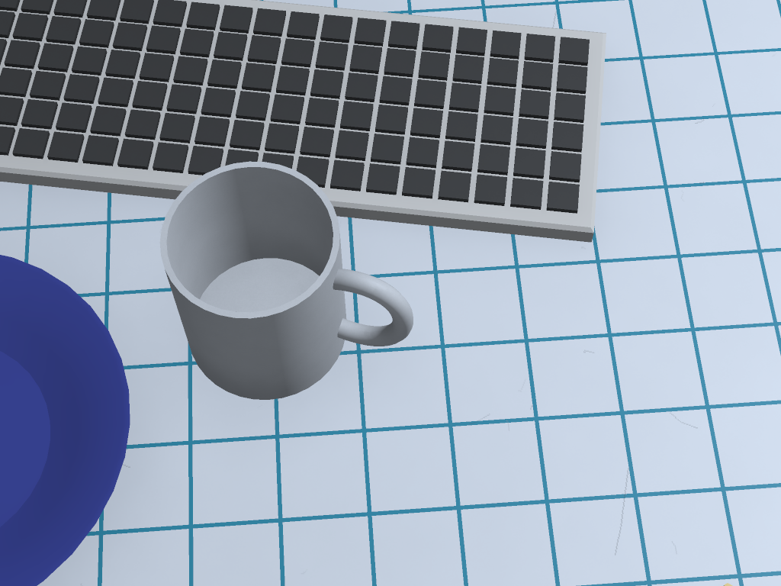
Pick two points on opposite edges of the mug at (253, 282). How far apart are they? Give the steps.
Physical span ≈ 8.4 cm
Edge pixels: (181, 319), (339, 239)
Span in the image = sqrt((339 - 181)^2 + (319 - 239)^2) = 177 px
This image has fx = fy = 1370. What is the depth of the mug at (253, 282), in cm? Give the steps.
Depth = focal length * physical span / span in the image = 1370 * 8.4 / 177 = 65.0 cm
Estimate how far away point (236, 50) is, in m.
0.762
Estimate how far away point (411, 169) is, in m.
0.726
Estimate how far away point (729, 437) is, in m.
0.675
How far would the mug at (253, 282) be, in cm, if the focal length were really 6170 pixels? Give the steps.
Depth = focal length * physical span / span in the image = 6170 * 8.4 / 177 = 292.8 cm
